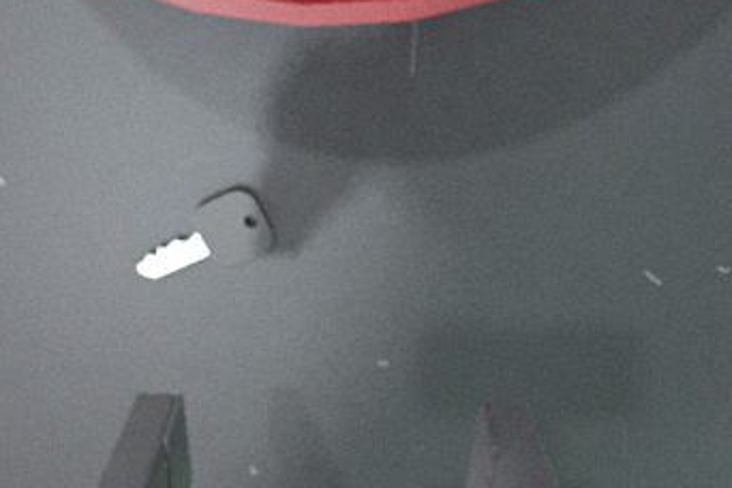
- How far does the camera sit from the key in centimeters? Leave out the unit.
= 20.3
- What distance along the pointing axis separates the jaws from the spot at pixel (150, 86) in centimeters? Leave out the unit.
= 7.4
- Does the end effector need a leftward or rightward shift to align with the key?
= left
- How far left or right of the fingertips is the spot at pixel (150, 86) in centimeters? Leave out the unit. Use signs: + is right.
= -4.9
